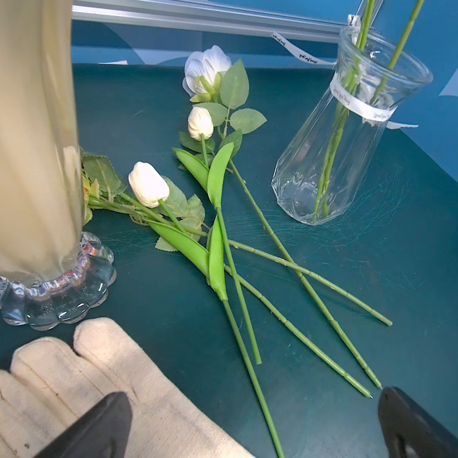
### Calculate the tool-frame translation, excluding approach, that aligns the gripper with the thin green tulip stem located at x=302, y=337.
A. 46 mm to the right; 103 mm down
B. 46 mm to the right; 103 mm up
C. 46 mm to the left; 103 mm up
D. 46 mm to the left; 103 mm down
A. 46 mm to the right; 103 mm down

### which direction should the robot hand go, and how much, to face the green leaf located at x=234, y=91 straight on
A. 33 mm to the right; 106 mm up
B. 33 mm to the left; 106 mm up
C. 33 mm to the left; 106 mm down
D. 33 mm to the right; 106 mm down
B. 33 mm to the left; 106 mm up

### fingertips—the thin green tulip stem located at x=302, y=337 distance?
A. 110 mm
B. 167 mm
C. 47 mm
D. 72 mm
B. 167 mm

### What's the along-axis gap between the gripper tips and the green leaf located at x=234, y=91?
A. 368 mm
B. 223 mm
A. 368 mm

